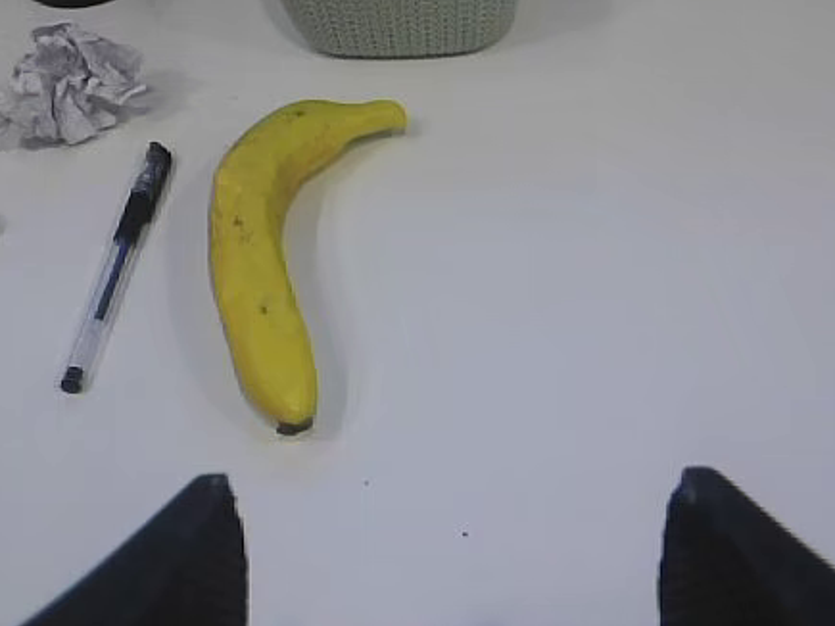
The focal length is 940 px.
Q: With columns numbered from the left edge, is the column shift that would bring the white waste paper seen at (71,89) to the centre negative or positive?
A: positive
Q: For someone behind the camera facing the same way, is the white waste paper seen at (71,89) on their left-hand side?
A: yes
